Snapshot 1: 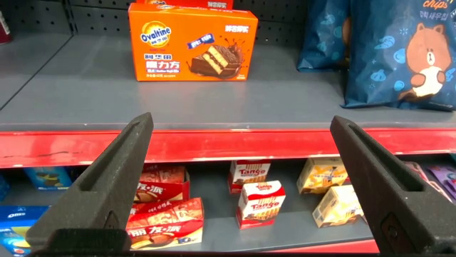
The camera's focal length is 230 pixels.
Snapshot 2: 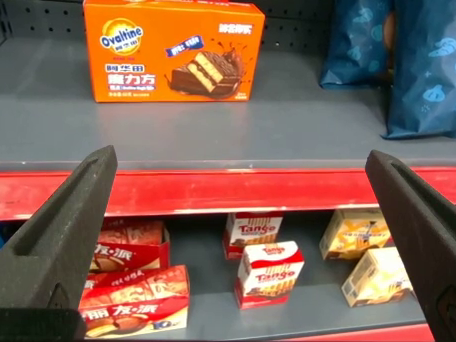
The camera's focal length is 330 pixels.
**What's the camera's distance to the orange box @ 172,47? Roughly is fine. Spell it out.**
thirty-two centimetres

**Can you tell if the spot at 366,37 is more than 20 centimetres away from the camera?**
yep

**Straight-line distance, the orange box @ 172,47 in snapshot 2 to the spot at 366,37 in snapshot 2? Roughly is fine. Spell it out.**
twenty-six centimetres

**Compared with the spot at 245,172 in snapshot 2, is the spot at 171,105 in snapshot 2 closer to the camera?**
nope

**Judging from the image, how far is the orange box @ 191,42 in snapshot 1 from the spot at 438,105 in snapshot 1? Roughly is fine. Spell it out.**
thirty-nine centimetres

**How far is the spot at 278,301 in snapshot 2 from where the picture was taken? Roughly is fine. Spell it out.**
sixty-one centimetres

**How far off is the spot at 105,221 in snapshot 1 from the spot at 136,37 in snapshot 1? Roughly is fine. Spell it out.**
twenty-eight centimetres

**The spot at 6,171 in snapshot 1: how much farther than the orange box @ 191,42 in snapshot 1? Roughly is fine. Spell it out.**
twenty-five centimetres

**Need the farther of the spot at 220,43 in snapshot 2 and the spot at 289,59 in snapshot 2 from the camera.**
the spot at 289,59 in snapshot 2

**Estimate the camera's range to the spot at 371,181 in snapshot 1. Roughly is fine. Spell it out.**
nine centimetres

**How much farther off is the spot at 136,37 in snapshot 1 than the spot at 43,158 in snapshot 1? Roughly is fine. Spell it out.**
five centimetres

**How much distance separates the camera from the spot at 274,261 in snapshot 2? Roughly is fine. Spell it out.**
fifty-four centimetres

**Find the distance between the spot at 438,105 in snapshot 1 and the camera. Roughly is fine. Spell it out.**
thirty-five centimetres

